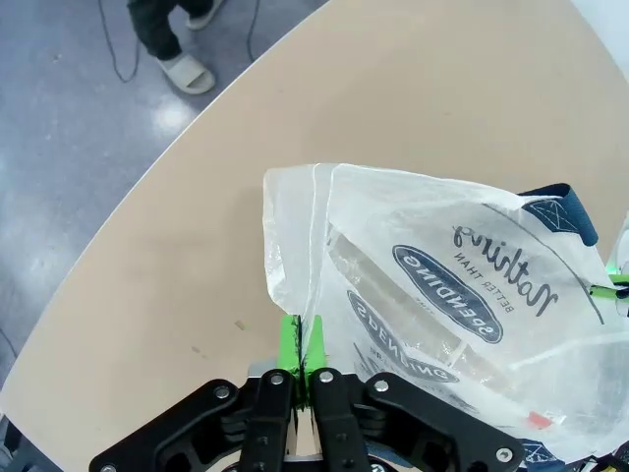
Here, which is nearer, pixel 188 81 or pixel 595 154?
pixel 595 154

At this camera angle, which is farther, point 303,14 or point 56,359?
point 303,14

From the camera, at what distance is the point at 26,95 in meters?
1.109

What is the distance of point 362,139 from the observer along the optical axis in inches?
15.58

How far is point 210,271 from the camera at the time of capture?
0.377 m

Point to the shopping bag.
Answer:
(442, 285)

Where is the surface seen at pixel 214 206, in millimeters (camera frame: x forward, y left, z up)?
(375, 107, 37)

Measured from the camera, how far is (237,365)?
385 millimetres

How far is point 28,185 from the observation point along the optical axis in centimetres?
113.5

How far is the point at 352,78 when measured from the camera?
0.391 metres

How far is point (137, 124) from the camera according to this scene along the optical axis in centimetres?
119.2

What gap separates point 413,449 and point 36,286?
5.245ft

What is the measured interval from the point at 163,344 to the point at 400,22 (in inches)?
19.55

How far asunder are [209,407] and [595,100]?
0.719 m

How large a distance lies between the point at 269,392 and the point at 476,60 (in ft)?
1.632

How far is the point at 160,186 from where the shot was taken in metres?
0.364

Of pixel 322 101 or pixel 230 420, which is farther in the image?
pixel 322 101

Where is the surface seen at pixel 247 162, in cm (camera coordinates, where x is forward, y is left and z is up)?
(37.8, 7.3, 8.5)
